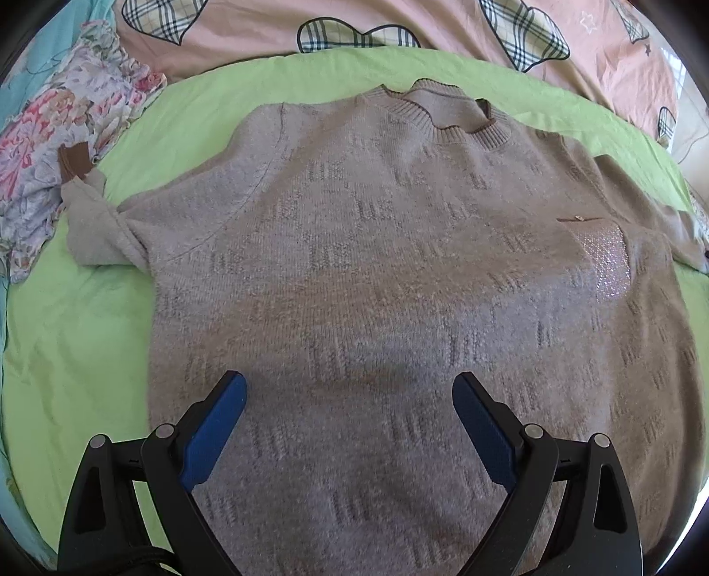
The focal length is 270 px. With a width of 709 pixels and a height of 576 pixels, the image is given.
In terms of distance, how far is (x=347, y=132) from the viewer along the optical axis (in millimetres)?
199

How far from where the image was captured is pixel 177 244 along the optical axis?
16.4cm

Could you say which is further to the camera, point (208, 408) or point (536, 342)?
point (536, 342)

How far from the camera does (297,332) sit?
0.423 feet

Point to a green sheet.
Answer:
(79,346)

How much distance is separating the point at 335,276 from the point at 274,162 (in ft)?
0.372

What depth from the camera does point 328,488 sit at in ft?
0.330

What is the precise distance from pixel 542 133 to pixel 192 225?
403 millimetres

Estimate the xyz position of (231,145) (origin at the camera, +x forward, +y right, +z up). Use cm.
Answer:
(19.3, -10.4, 13.0)

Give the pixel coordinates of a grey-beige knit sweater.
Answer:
(377,265)

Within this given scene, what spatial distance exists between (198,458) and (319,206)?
0.517 ft

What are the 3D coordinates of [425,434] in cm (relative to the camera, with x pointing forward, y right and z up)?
(11.0, 3.4, -6.5)

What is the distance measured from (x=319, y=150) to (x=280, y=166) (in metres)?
0.033

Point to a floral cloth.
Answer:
(48, 146)

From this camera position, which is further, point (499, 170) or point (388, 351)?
point (499, 170)

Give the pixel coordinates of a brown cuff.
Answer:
(75, 161)

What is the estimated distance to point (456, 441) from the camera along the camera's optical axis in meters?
0.107

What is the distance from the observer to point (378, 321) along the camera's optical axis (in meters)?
0.128

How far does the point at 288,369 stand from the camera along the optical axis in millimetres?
121

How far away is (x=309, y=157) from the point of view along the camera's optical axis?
18.9 cm

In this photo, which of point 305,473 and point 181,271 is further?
point 181,271
